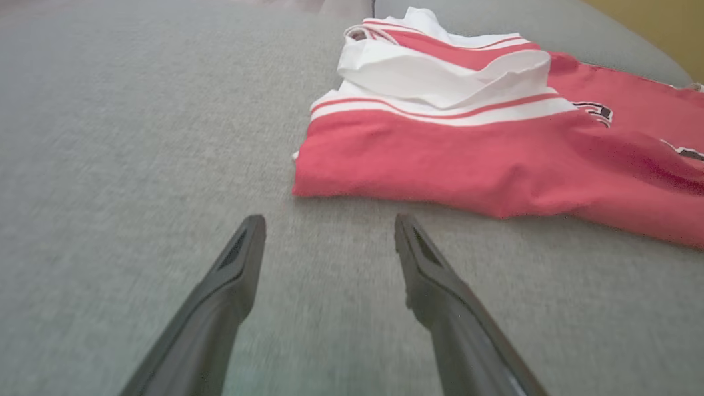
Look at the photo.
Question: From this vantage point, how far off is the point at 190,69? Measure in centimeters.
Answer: 21.2 centimeters

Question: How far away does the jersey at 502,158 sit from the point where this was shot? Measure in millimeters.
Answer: 165 millimeters

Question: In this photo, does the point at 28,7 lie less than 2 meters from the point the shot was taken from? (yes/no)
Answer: yes

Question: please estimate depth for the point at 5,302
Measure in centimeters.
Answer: 10.2 centimeters

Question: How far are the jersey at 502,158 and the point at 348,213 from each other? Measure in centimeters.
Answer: 8.1 centimeters

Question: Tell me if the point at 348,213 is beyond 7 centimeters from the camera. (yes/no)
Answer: yes

